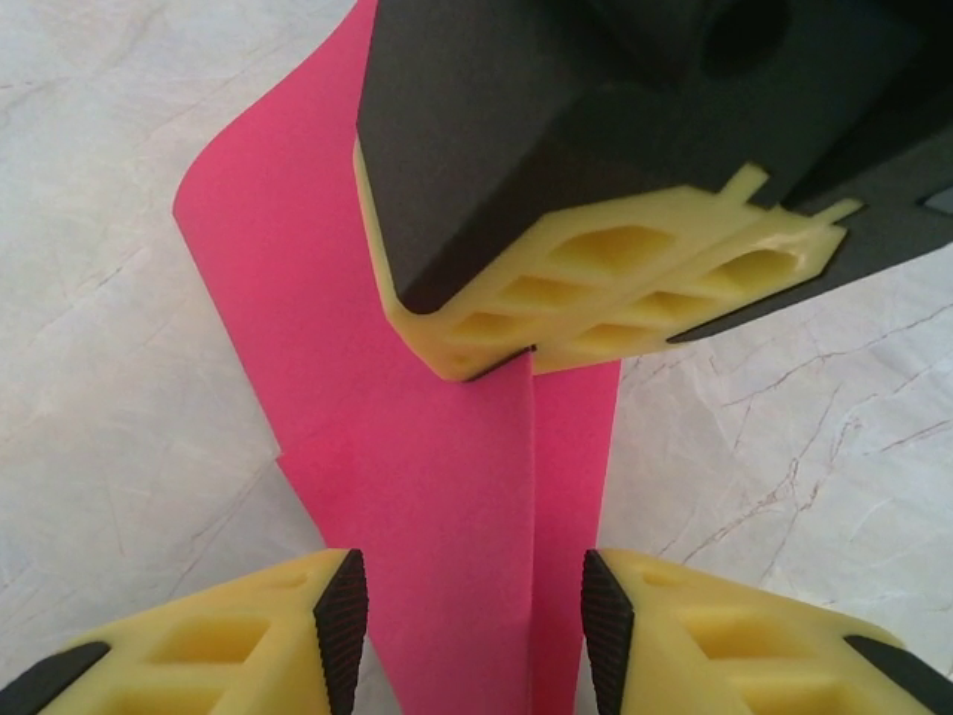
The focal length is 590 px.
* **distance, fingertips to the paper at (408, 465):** 36 millimeters
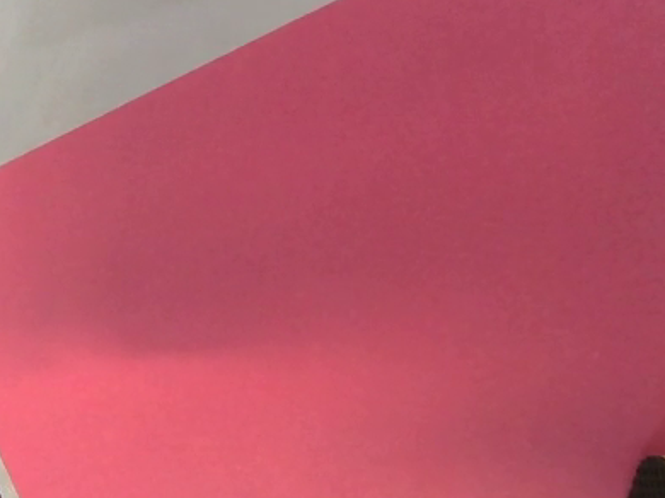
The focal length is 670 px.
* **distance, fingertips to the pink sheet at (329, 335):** 22 millimeters
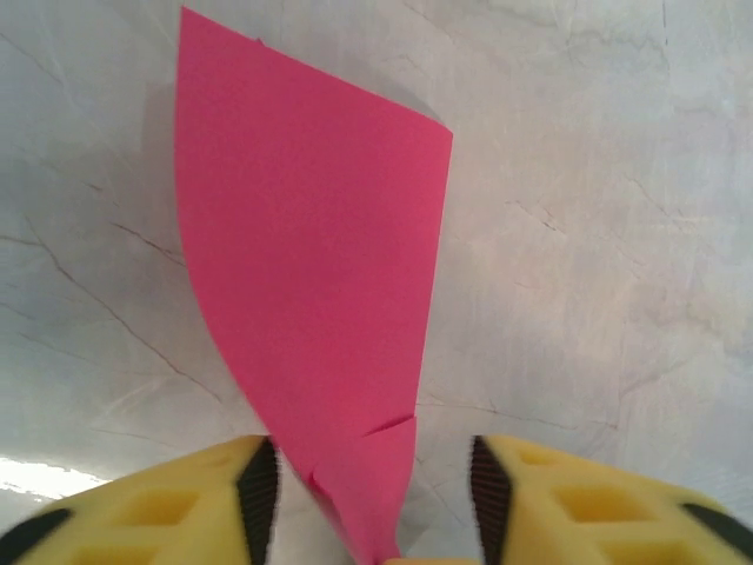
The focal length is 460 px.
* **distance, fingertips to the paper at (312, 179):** 78 millimeters
